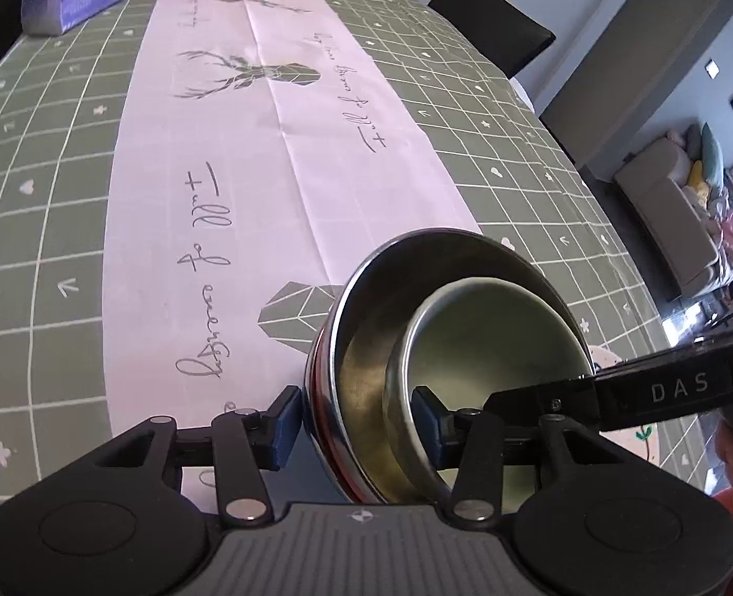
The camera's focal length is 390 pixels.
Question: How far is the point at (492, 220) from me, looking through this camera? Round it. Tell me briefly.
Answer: Measured from the camera, the point at (492, 220) is 35 cm away.

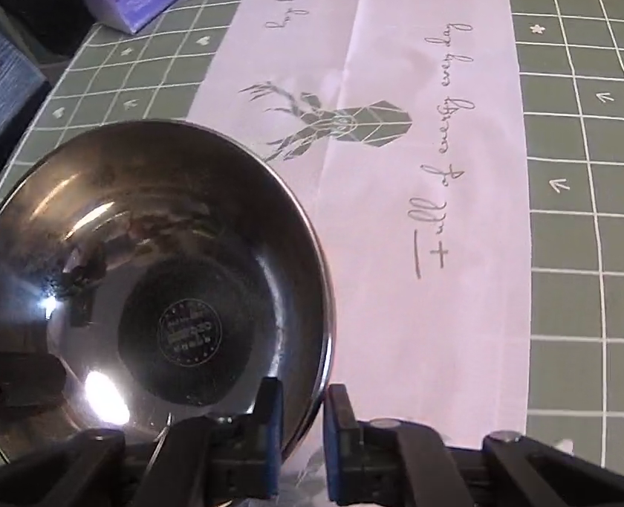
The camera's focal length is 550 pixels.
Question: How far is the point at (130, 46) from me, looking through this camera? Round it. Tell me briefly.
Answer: Measured from the camera, the point at (130, 46) is 59 cm away.

